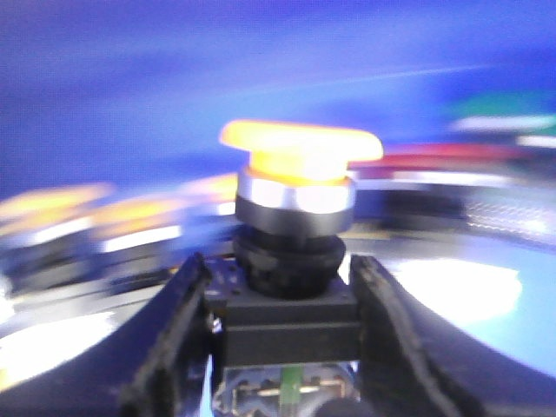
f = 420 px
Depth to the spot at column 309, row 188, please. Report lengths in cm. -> 9.2 cm
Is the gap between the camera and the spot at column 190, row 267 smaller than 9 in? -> yes
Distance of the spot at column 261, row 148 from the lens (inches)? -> 3.7 in
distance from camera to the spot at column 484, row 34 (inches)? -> 9.6 in
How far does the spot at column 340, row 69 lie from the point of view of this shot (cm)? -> 24.0 cm
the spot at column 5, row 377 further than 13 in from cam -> no
